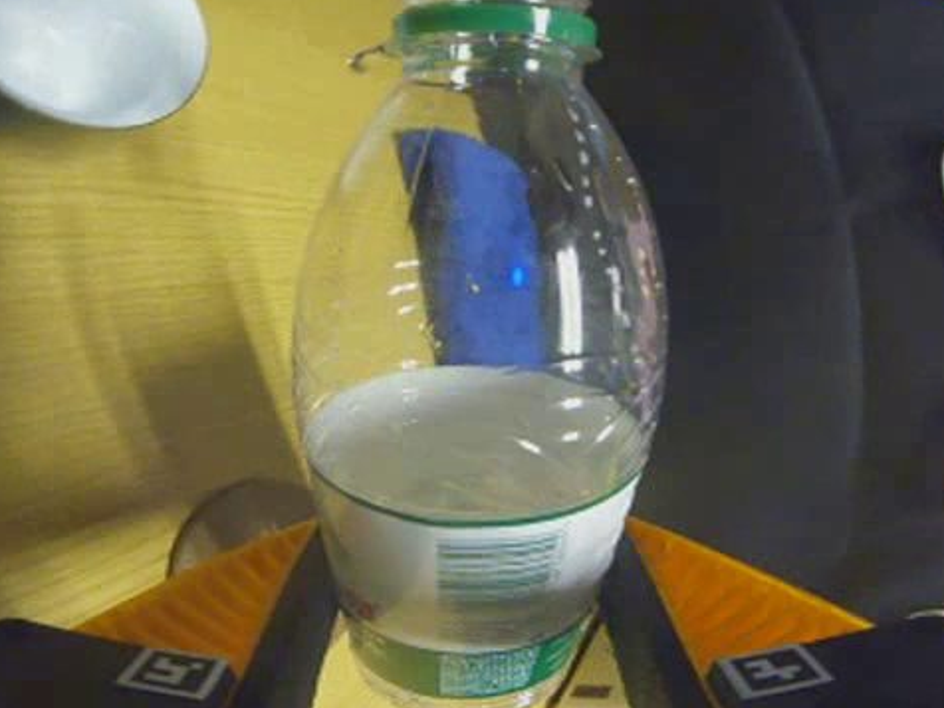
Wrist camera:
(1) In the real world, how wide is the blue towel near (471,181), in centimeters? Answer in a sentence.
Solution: Width-wise, the blue towel near (471,181) comes in at 1.6 cm.
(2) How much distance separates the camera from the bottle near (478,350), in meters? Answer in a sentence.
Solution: The camera is separated from the bottle near (478,350) by 0.089 m.
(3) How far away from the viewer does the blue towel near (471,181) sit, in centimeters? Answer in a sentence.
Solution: Measured from the camera, the blue towel near (471,181) is 8.7 cm away.
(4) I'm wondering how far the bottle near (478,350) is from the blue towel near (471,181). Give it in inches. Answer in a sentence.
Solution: The Euclidean distance from the blue towel near (471,181) to the bottle near (478,350) measures 1.1 in.
